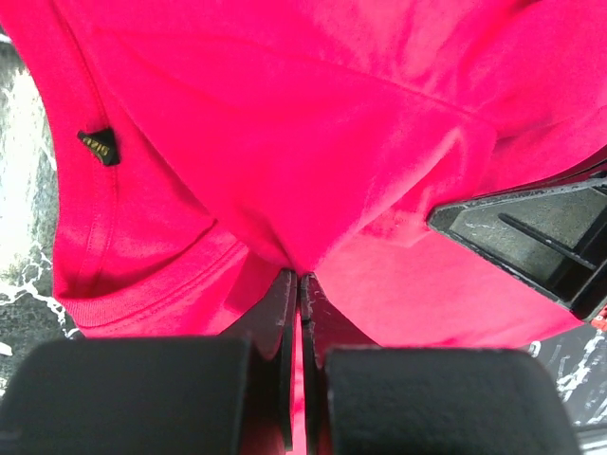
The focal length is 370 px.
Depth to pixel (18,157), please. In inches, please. 6 inches
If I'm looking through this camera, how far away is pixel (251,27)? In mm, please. 171 millimeters
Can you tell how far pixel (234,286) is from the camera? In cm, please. 21 centimeters
